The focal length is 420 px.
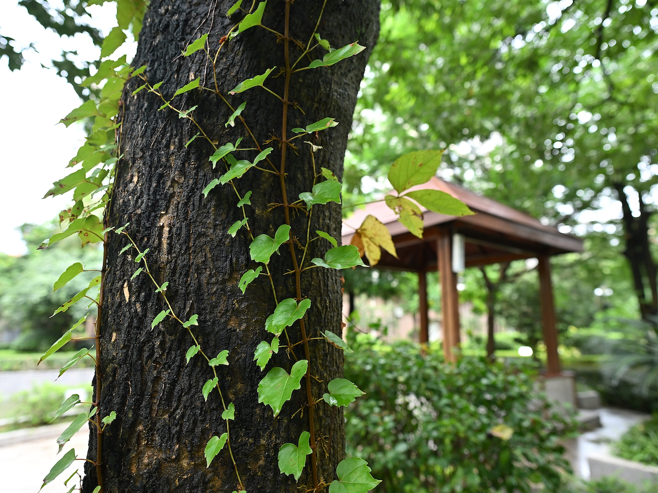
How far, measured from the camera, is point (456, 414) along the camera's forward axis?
103 inches

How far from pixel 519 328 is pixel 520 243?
15.7ft

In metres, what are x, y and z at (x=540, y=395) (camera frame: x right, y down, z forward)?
(1.48, 1.04, 2.90)

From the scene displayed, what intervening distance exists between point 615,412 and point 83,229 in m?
12.0

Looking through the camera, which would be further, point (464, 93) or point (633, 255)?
point (633, 255)

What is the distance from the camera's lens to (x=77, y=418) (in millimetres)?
833

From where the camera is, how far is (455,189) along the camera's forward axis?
5.51 meters

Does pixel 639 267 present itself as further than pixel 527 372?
Yes

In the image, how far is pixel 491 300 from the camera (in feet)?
32.0

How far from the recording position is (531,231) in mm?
6012

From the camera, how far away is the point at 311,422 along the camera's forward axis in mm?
786

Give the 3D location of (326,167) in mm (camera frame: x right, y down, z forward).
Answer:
(-6, -182, 955)

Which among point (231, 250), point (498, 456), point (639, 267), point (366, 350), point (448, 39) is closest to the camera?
point (231, 250)

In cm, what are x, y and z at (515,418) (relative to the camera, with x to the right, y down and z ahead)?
(121, 111, 269)

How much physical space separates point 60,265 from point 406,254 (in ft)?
47.4

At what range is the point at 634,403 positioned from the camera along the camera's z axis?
9.71m

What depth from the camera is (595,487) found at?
380 cm

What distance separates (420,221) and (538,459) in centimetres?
233

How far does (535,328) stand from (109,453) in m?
11.5

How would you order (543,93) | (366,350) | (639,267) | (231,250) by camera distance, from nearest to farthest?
(231,250)
(366,350)
(543,93)
(639,267)

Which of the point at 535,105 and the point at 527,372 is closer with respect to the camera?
the point at 527,372

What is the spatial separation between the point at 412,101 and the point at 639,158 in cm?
303

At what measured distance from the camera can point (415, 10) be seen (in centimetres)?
424
